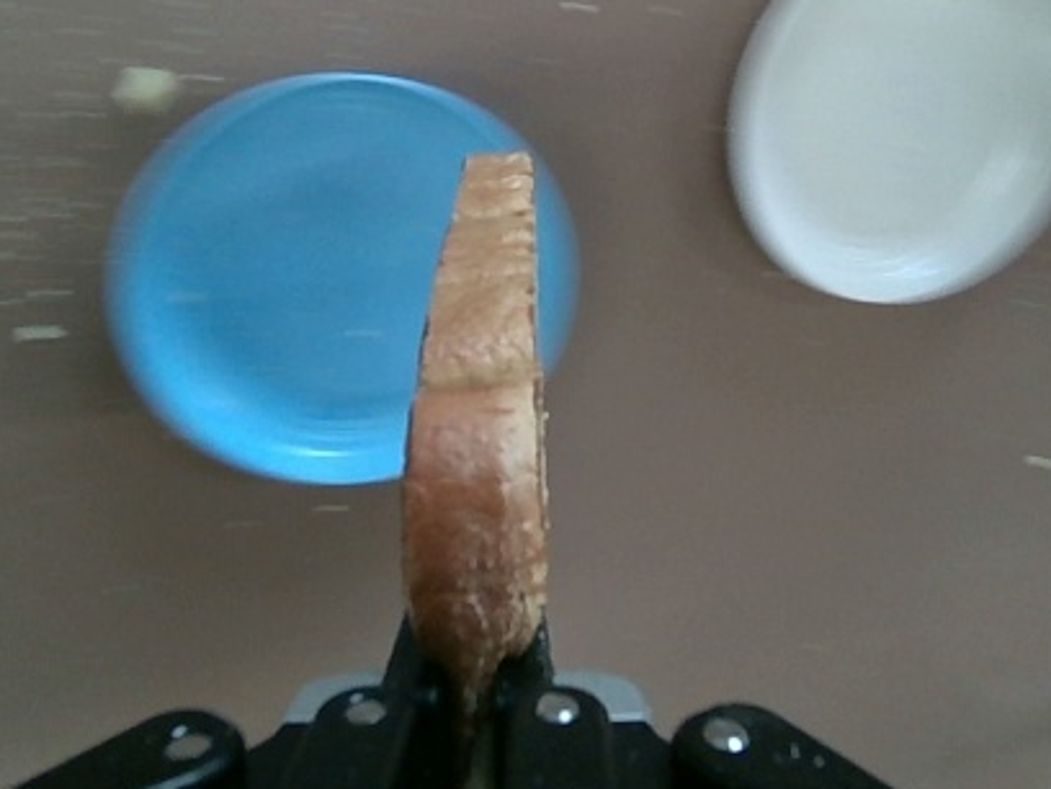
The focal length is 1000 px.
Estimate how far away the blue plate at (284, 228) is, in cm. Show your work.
Physical size ≈ 18.8 cm
Edges: (215, 455), (366, 76)
Size in the image = √((366 - 215)² + (455 - 76)²) = 408 px
Distance = focal length × physical size / size in the image = 1000 × 18.8 / 408 = 46.1 cm
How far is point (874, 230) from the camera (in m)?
0.53
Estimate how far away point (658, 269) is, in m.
0.52
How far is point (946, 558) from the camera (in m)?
0.64
